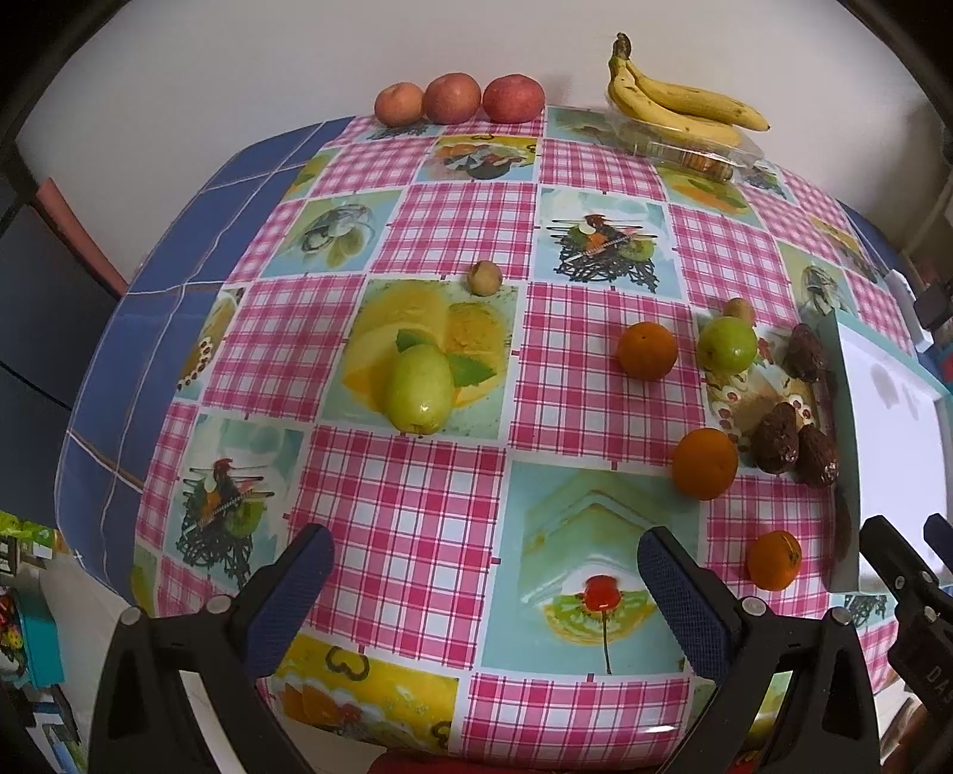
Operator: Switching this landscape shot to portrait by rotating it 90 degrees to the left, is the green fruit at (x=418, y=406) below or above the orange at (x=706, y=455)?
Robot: below
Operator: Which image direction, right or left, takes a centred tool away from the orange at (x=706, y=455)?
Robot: left
